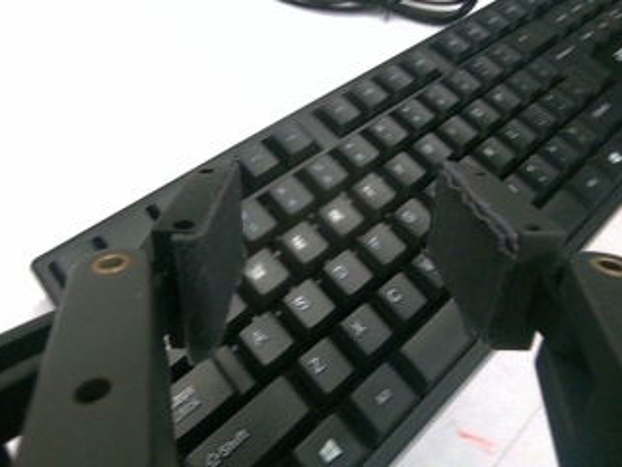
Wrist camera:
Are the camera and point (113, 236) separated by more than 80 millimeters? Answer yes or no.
Yes.

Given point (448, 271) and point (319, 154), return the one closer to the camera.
Point (448, 271).

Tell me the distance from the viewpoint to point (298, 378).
Approx. 137 millimeters.

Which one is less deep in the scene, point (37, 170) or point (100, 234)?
Point (100, 234).

